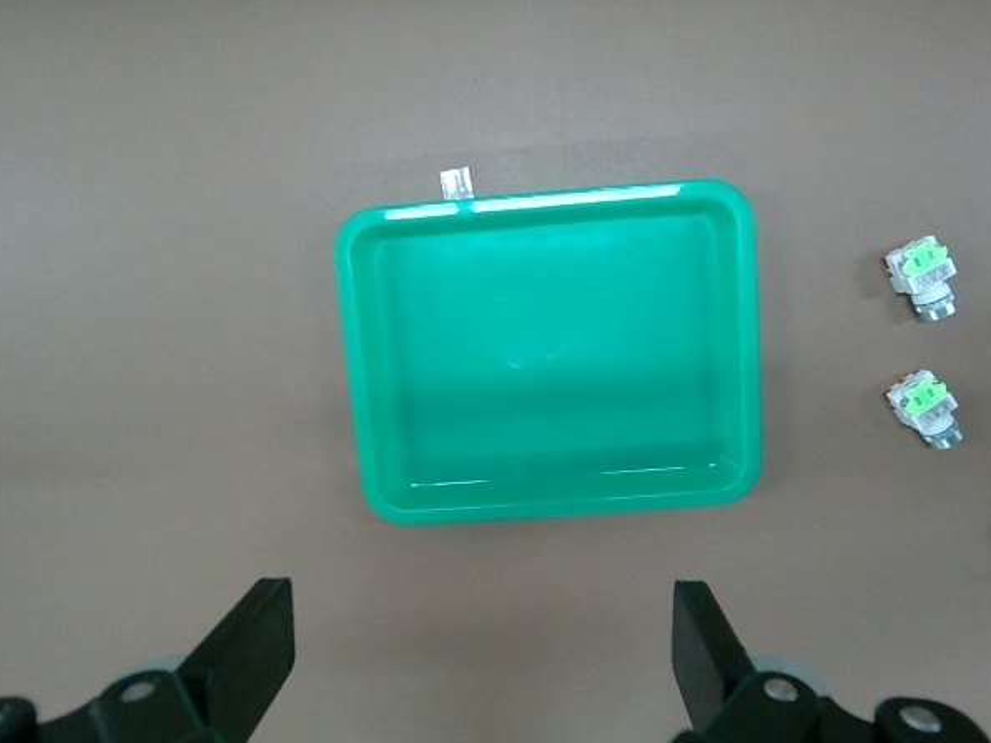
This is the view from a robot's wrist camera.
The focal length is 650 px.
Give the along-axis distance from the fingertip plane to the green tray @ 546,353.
15.2 inches.

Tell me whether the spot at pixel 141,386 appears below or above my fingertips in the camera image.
Above.

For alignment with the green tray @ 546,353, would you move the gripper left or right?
Right.

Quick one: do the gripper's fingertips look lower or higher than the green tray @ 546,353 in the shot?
Lower.

